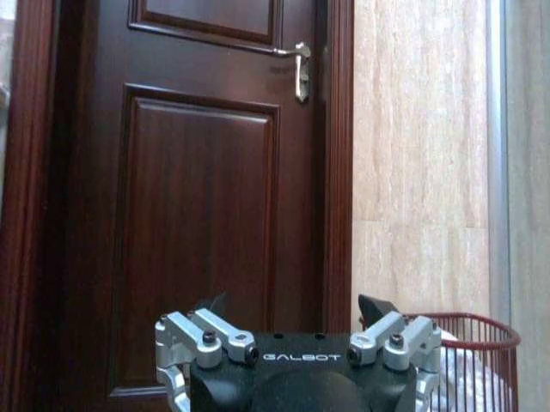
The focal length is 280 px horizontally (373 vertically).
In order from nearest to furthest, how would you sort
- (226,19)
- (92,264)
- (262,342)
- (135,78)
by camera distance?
(262,342) → (92,264) → (135,78) → (226,19)

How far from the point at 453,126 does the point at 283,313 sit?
0.722 meters

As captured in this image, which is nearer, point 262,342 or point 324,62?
point 262,342

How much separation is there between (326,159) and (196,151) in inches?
15.10

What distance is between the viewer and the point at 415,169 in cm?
86.6

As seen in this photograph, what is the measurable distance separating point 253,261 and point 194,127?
34.7cm

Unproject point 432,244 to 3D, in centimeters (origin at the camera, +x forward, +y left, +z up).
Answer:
(85.8, -47.5, -8.3)

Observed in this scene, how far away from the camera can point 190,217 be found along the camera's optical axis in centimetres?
80.0

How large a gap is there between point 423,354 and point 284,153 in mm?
763

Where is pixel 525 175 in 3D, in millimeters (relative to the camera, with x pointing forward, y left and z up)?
(955, -850, 86)

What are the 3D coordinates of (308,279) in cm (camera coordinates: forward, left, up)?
(85.7, -8.7, -16.4)

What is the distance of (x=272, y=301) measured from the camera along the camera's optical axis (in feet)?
2.753

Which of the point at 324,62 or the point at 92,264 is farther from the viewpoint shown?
the point at 324,62

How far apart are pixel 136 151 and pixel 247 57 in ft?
1.290

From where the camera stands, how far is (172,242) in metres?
0.784

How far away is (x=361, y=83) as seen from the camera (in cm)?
84.3

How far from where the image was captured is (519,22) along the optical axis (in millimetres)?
962

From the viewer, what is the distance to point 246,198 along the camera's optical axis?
0.841 m

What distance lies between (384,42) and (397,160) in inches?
11.27

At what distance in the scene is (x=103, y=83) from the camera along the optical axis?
2.510ft

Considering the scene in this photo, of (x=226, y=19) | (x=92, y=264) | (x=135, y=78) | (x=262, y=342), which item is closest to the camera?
(x=262, y=342)

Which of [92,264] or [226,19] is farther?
[226,19]

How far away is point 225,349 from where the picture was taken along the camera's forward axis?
131 mm
